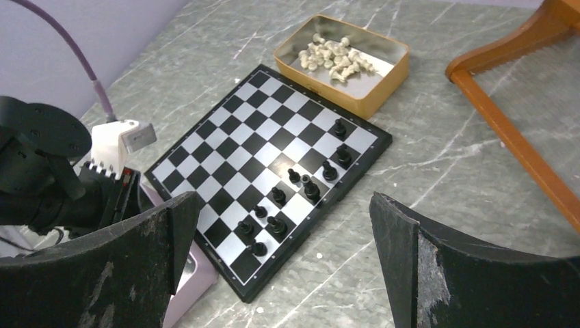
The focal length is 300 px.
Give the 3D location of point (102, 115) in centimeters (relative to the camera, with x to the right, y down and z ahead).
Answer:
(-41.5, -10.1, 63.3)

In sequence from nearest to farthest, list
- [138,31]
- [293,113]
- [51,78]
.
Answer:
1. [293,113]
2. [51,78]
3. [138,31]

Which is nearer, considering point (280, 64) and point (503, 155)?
point (503, 155)

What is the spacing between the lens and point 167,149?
20.73 inches

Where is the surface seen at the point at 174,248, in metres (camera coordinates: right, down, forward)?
(-0.049, 0.034, 0.119)

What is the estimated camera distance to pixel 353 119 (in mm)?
425

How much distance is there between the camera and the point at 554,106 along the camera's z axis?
36.7cm

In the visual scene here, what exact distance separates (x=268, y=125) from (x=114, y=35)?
1.607 ft

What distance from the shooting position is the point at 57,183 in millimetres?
284

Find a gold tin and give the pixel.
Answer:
(356,96)

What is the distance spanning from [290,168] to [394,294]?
28.1 cm

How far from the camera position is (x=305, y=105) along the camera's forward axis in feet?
1.517

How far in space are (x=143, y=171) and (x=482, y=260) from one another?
54.8cm

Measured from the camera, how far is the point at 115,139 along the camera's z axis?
0.329 meters

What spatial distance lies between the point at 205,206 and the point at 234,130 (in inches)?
5.12

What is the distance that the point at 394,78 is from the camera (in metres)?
0.427

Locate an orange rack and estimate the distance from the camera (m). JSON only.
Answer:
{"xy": [505, 133], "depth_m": 0.345}

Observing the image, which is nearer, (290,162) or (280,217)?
(280,217)

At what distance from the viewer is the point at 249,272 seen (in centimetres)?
35.9
